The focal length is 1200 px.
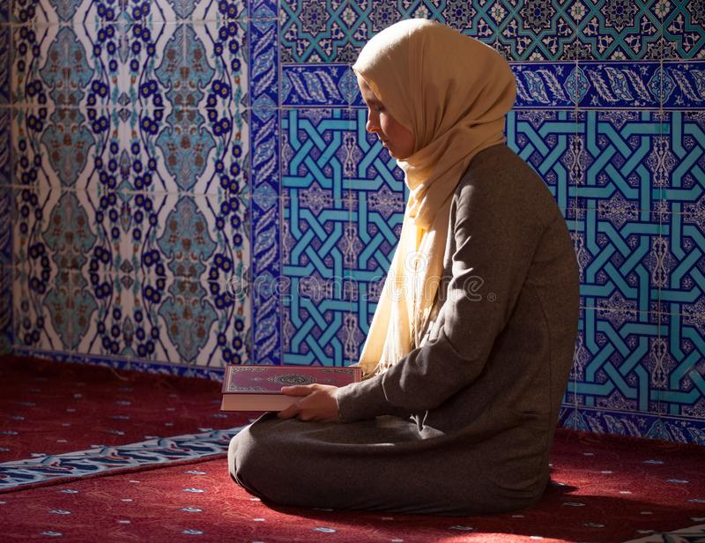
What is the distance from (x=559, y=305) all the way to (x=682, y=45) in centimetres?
130

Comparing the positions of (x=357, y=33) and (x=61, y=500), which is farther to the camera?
(x=357, y=33)

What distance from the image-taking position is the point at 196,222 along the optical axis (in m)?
4.70

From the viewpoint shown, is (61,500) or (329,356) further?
(329,356)

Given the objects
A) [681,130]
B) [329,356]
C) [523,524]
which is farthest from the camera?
[329,356]

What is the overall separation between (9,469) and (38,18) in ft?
7.63

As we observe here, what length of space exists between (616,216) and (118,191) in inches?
82.3

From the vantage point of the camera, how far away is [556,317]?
2.73m

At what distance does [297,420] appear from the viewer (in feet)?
9.56

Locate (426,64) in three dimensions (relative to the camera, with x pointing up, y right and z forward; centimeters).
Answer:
(48, 17, 279)

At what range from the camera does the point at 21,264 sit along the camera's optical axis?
17.1ft

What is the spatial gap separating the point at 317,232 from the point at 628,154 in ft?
3.94

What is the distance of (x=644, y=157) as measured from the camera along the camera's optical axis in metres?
3.74

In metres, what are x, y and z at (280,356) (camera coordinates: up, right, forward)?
(-0.32, -0.27, 4.55)

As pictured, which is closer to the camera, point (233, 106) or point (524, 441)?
point (524, 441)

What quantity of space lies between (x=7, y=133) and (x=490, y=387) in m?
3.11

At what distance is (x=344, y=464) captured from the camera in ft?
9.16

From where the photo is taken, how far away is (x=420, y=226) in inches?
117

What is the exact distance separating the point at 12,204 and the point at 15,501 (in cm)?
244

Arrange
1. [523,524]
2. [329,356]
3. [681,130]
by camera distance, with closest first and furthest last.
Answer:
[523,524]
[681,130]
[329,356]

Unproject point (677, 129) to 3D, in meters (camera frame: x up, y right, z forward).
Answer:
(0.44, 1.00, 3.68)

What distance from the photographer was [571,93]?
3811 mm

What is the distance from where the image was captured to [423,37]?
279cm
